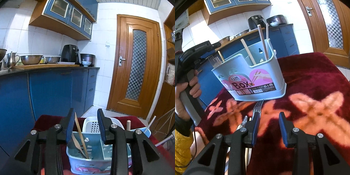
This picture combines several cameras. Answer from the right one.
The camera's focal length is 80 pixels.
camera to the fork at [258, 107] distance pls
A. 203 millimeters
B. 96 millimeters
A.

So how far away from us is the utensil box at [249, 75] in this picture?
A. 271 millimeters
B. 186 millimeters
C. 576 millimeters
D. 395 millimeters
B.

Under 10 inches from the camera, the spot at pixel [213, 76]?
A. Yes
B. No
B.

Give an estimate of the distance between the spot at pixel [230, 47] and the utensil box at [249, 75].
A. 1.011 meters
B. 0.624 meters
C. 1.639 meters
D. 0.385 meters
B.

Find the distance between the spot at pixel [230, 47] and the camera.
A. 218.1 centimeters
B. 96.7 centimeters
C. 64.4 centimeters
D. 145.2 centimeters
C.

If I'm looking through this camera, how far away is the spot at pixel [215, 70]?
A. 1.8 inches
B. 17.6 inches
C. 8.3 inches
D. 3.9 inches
C.

